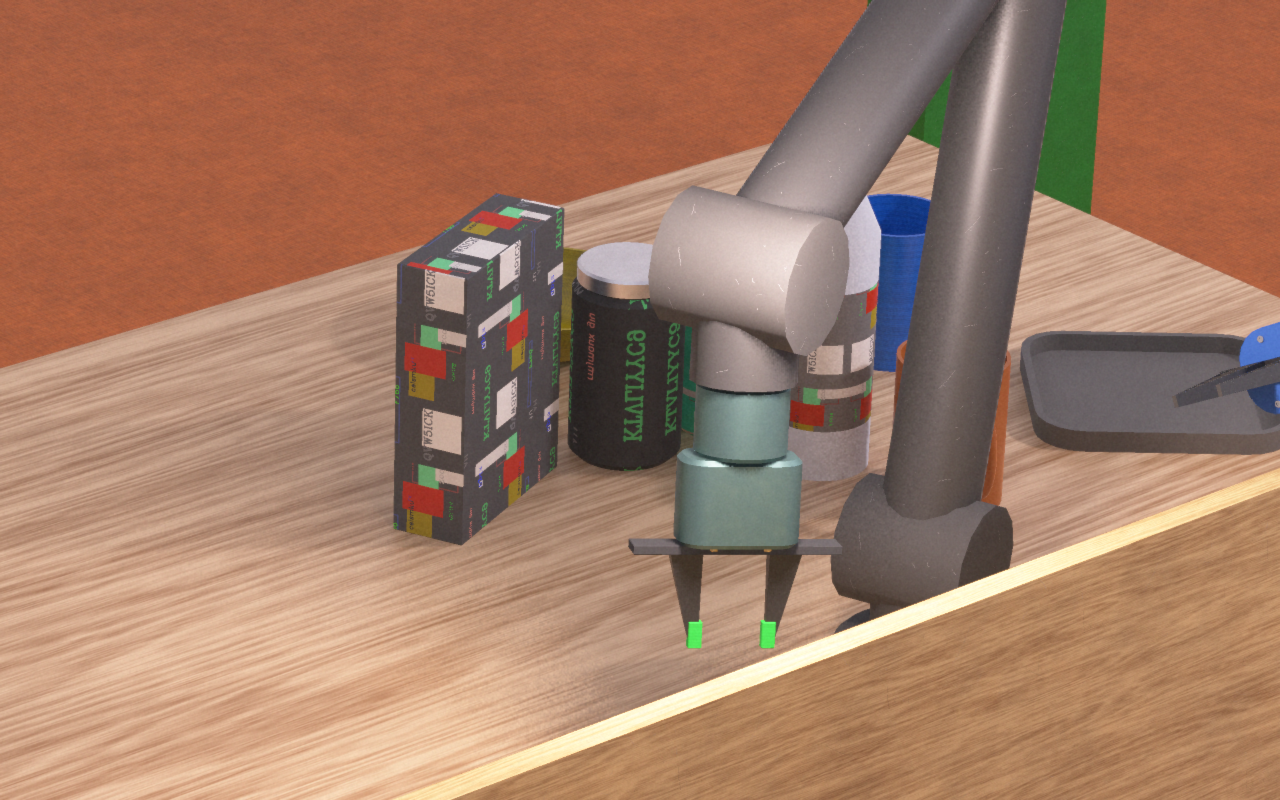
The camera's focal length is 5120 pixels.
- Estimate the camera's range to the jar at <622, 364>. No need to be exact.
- ~12 feet.
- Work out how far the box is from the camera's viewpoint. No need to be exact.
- ~12 feet.
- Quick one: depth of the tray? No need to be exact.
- ~13 feet.
